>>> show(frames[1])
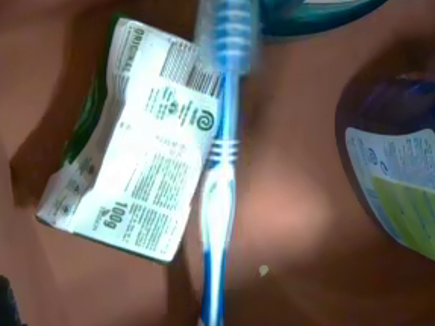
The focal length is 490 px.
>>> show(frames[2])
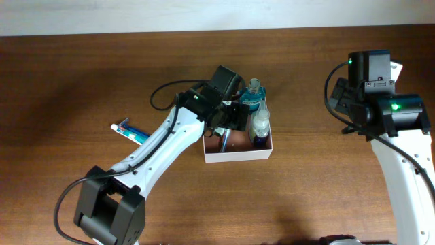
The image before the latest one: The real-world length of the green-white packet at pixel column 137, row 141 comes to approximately 8 cm.
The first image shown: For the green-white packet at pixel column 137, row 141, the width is 6 cm.
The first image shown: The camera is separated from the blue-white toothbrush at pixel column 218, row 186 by 20 cm.
